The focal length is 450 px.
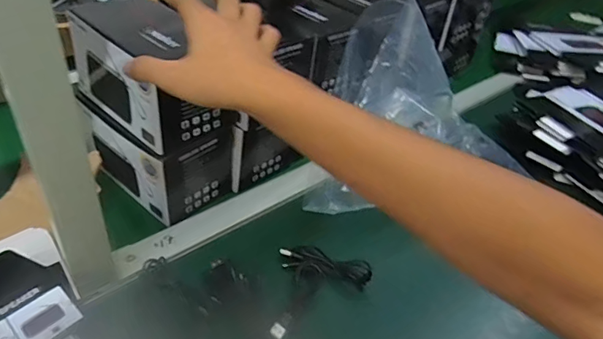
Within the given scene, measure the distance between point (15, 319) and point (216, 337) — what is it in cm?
17.2

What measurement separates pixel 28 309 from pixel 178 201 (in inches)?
7.44

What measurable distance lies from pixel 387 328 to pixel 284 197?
18.1 centimetres

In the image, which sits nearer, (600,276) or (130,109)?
(600,276)

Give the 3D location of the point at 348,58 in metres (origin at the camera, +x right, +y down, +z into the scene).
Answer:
(0.059, -0.142, 0.568)

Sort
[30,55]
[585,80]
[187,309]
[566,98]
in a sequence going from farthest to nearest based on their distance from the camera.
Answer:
[585,80] → [566,98] → [187,309] → [30,55]

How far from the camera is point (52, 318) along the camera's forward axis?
37.5 centimetres

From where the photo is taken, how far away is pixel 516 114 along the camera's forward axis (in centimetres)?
71.1

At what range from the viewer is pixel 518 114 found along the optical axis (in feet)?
2.33

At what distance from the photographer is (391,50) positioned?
0.50 metres

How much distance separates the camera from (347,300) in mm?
477

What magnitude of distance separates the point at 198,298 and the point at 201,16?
267 mm

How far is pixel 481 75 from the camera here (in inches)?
38.20

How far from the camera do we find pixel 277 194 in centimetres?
54.8

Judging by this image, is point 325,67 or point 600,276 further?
point 325,67

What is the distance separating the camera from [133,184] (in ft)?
1.78

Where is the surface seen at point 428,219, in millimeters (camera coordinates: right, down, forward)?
(81, 32, 295)

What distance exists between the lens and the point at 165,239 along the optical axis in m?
0.51

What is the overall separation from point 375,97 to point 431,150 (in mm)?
213

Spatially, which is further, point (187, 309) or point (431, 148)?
point (187, 309)

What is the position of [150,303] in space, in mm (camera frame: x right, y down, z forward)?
(-144, 127, 423)

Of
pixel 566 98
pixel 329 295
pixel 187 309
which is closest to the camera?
pixel 187 309

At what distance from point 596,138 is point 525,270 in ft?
1.72
